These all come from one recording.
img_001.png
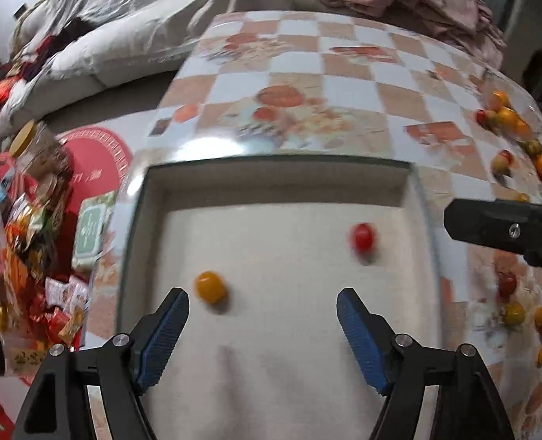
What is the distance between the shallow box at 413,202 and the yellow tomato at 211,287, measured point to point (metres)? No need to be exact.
Around 0.16 m, point to point.
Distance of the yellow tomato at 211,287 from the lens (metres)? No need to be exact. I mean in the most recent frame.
It's 0.15 m away.
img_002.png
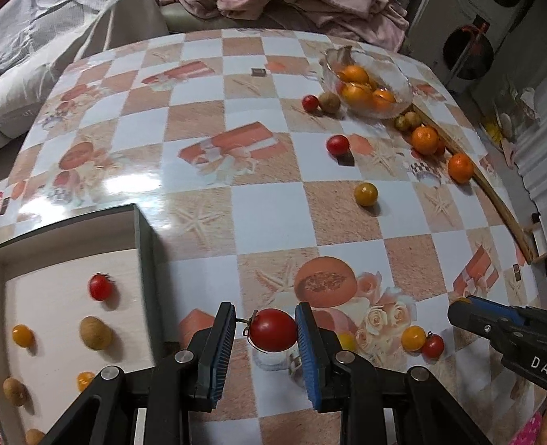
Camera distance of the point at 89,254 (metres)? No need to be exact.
Maybe 0.17 m.
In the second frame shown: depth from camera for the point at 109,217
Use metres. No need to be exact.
0.16 m from the camera.
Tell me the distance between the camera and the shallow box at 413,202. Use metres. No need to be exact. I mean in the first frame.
The depth is 0.16 m.
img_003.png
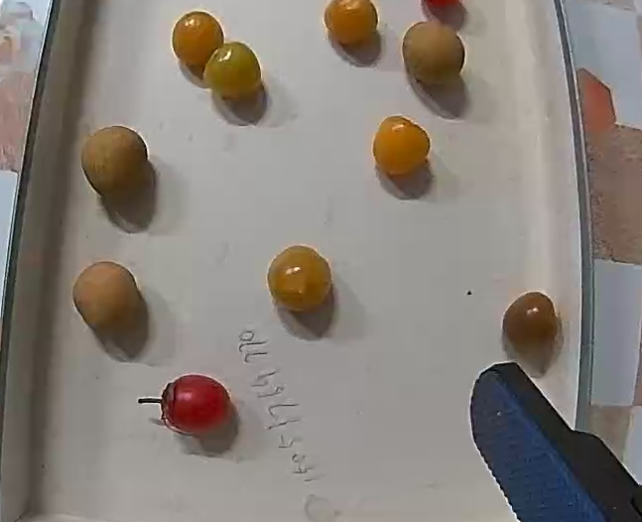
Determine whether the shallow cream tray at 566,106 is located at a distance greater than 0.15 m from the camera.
yes
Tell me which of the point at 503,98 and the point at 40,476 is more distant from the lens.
Farther: the point at 503,98
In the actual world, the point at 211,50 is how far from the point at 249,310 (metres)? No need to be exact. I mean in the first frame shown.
About 0.36 m apart.
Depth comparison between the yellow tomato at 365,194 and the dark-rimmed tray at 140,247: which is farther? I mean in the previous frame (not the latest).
Probably the yellow tomato.
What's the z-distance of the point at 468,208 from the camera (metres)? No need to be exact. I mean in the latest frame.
0.24 m, roughly.
